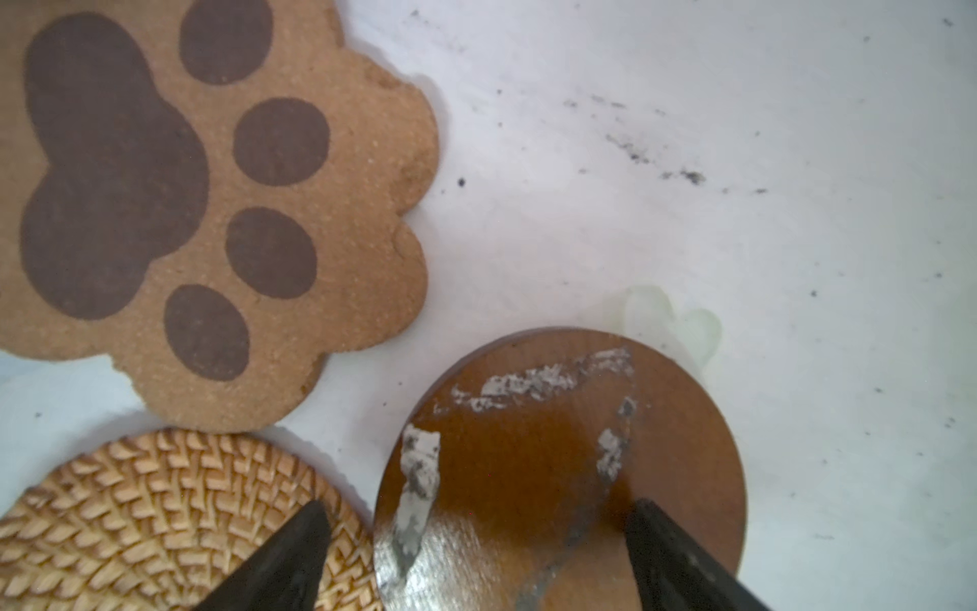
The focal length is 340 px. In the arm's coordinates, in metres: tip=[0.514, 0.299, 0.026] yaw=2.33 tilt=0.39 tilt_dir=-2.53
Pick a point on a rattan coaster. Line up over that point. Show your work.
Rattan coaster: at (158, 503)
Going straight down, the gripper lands at: (474, 519)
Offset right in the image ≈ -0.086 m
Offset up in the image ≈ 0.006 m
Image right, in the arm's axes = (cos(yaw), sin(yaw)) = (cos(2.33), sin(2.33)) = (-0.688, 0.725)
Image up, in the arm's axes = (-sin(yaw), cos(yaw)) = (-0.725, -0.688)
Move = offset right · image right + offset up · image up = -0.086 · (-0.688, 0.725) + 0.006 · (-0.725, -0.688) = (0.055, -0.066) m
New position = tip + move = (0.514, 0.299) + (0.055, -0.066) = (0.569, 0.233) m
Length of the move = √(0.055² + (-0.066)²) = 0.086 m
Lined up already (within 0.02 m)? 0.086 ≥ 0.02, so no
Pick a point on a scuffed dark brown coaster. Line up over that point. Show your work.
Scuffed dark brown coaster: at (560, 465)
Going straight down, the gripper lands at: (474, 519)
Offset right in the image ≈ 0.023 m
Offset up in the image ≈ 0.014 m
Image right, in the arm's axes = (cos(yaw), sin(yaw)) = (cos(2.33), sin(2.33)) = (-0.688, 0.725)
Image up, in the arm's axes = (-sin(yaw), cos(yaw)) = (-0.725, -0.688)
Move = offset right · image right + offset up · image up = 0.023 · (-0.688, 0.725) + 0.014 · (-0.725, -0.688) = (-0.026, 0.007) m
New position = tip + move = (0.514, 0.299) + (-0.026, 0.007) = (0.488, 0.306) m
Length of the move = √((-0.026)² + 0.007²) = 0.027 m
Lined up already (within 0.02 m)? 0.027 ≥ 0.02, so no
